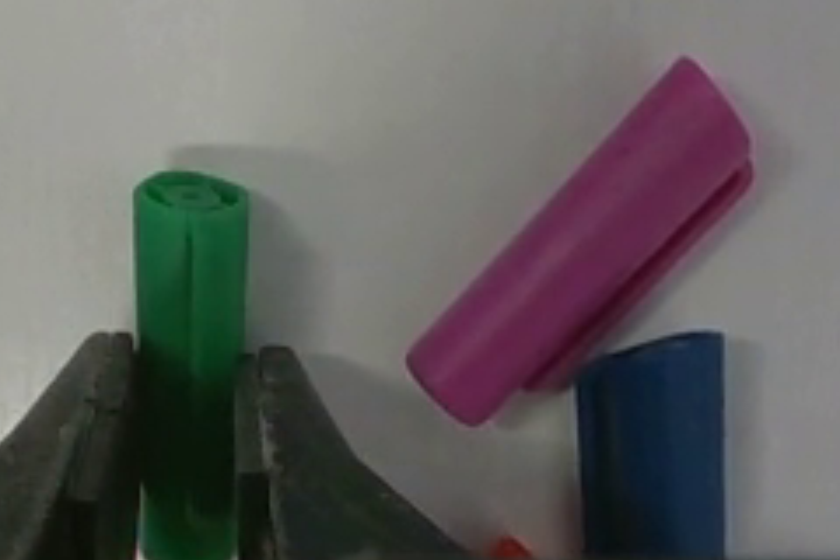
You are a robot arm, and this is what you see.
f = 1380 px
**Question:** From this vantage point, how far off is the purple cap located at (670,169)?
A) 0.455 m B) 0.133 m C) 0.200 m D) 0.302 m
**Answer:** B

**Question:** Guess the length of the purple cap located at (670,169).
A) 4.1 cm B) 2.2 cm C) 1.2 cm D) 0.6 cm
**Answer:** A

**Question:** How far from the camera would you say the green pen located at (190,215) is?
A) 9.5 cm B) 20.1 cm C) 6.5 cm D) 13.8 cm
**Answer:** D

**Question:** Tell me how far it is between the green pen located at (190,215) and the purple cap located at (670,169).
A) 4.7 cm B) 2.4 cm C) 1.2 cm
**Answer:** A

